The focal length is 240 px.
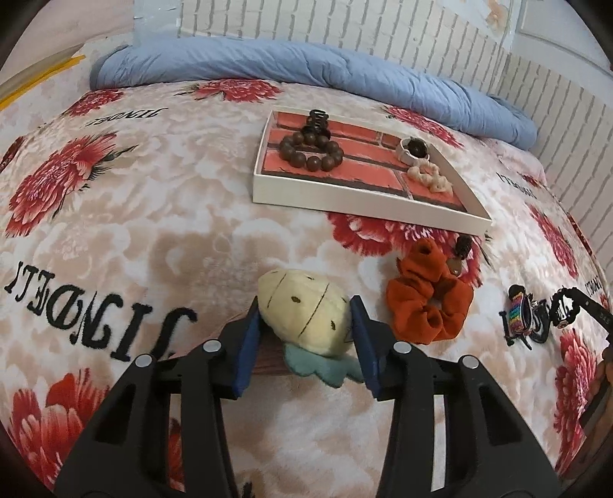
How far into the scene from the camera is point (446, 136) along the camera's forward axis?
1.963 ft

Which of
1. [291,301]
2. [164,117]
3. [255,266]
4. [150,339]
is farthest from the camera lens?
[164,117]

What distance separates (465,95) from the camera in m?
0.669

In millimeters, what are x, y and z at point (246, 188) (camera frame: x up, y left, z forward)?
(61, 66, 249)

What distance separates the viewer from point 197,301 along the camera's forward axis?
159mm

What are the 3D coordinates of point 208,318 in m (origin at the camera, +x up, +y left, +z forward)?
(-0.053, 0.070, 0.153)

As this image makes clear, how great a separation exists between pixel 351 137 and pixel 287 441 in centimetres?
43.9

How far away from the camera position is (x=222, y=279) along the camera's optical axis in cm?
17.6

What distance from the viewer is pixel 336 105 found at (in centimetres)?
52.8

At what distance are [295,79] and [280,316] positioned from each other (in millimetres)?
778

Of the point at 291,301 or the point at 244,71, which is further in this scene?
the point at 244,71

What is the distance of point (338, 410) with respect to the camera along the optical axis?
0.128 metres

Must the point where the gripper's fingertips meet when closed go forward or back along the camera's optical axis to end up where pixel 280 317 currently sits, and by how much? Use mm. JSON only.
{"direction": "back", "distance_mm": 27}

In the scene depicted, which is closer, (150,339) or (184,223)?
(150,339)

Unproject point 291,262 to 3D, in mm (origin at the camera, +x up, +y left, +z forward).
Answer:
(-15, 12, 201)

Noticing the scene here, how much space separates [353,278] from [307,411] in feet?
0.384

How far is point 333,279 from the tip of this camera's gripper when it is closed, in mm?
71

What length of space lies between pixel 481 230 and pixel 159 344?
39.6 cm

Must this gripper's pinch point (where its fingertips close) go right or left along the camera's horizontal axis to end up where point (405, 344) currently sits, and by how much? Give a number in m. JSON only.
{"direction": "right", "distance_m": 0.037}

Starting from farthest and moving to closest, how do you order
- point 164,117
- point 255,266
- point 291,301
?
point 164,117 > point 255,266 > point 291,301

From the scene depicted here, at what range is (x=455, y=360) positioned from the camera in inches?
6.31

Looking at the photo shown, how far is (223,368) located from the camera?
68 millimetres

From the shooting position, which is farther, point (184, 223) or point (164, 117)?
point (164, 117)

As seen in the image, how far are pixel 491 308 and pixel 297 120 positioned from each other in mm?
414

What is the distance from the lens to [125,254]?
166 mm

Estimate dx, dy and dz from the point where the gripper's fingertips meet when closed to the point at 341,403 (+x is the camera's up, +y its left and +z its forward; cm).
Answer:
(-7.2, -2.4, 0.1)

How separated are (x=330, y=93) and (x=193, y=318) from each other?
0.703 metres
